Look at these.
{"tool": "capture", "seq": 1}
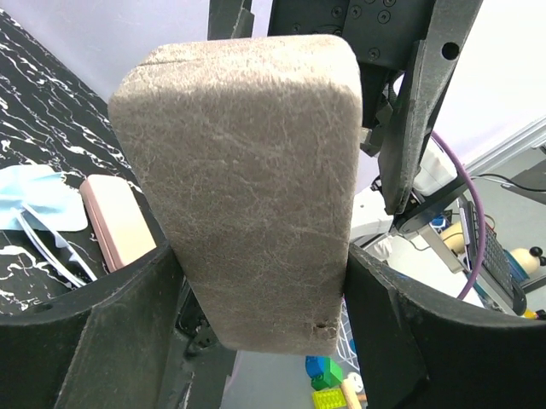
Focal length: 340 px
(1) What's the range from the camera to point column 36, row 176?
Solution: 17.6 in
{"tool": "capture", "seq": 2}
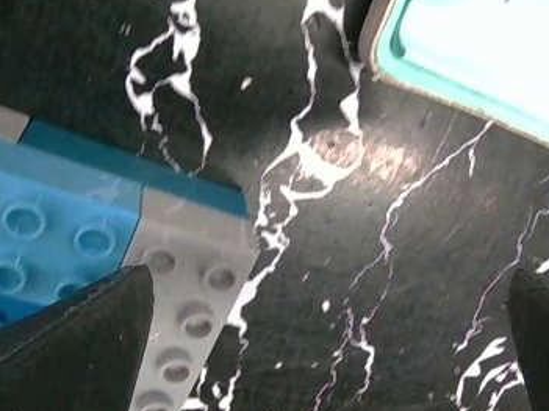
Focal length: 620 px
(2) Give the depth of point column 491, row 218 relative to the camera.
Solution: 8.4 in
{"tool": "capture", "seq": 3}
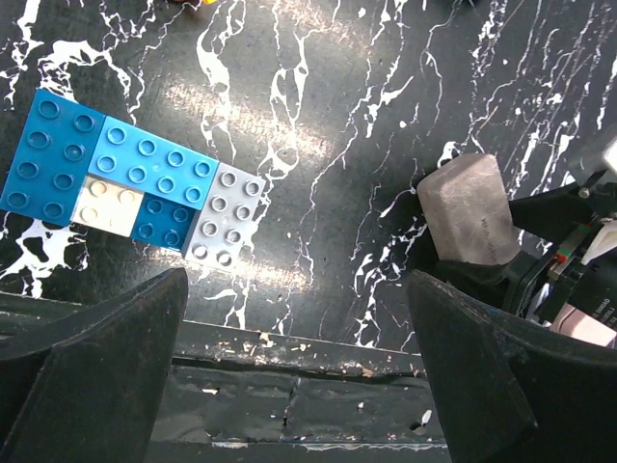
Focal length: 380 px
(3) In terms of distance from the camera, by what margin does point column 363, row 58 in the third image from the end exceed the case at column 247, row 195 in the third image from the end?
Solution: 3.3 in
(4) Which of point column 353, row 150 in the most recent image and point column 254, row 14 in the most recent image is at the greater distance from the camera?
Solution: point column 353, row 150 in the most recent image
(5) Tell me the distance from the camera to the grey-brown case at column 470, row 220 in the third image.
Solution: 12.6 in
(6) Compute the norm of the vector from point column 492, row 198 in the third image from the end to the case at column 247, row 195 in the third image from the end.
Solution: 134.3 in
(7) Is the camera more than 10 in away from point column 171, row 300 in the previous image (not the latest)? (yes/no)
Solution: no
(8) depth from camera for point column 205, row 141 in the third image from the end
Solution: 3.4 in
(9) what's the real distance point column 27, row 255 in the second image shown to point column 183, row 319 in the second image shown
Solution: 1.6 in
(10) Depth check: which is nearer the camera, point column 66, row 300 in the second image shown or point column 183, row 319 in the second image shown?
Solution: point column 66, row 300 in the second image shown
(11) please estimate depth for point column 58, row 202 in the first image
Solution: 17.5 in
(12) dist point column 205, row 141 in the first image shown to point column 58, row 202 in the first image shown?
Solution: 17.5 in
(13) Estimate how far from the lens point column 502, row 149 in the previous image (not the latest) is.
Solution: 8.0 in
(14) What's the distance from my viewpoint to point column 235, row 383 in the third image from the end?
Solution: 19.6 in
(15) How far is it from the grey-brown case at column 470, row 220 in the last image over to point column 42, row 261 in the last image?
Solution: 12.5 in
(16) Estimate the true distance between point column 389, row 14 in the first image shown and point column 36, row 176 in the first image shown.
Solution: 18.5 in
